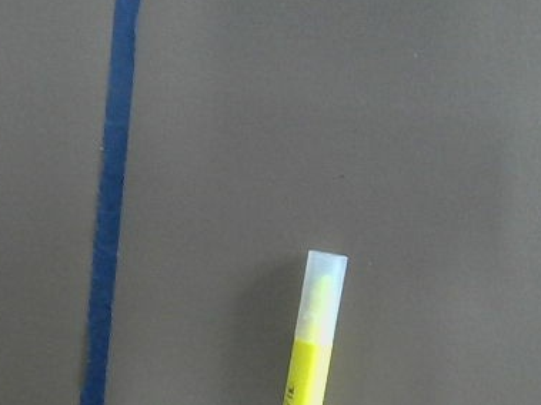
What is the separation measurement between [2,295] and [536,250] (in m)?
0.22

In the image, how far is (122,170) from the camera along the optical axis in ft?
0.87

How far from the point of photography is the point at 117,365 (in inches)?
10.47

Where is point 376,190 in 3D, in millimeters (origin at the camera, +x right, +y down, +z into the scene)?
(43, -5, 272)

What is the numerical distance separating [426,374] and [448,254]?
5.1 cm

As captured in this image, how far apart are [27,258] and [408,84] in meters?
0.17

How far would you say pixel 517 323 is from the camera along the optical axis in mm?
276

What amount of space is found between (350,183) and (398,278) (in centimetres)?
4.4

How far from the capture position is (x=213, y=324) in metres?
0.27

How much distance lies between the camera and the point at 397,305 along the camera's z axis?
0.27 m

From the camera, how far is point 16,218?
264 millimetres

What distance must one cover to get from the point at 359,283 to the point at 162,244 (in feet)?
0.27

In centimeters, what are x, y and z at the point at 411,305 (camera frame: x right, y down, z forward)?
(5.8, 4.3, 27.3)

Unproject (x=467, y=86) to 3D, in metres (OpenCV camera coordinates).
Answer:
(0.079, -0.046, 0.275)

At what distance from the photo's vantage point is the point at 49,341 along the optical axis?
0.26 meters

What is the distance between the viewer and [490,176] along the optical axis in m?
0.28

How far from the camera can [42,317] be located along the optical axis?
0.867 ft

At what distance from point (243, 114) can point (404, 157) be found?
6.8 centimetres
